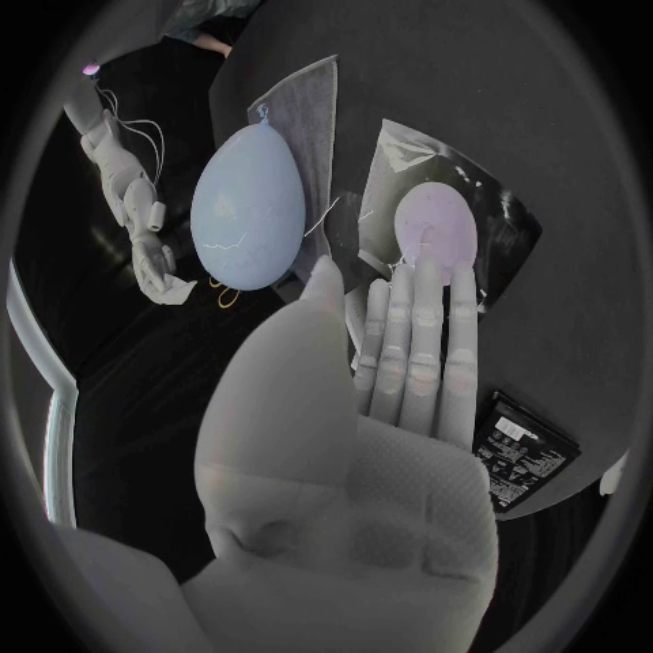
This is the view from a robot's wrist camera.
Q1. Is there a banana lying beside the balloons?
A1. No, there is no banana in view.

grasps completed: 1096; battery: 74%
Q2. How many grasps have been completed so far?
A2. 1096 grasps

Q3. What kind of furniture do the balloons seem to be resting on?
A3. Table

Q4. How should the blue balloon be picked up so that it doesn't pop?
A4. Gently, with a light grip

Q5. Tell me the distance from the camera to the dark foil packet at x=408, y=150.
A5. 13.4 centimeters

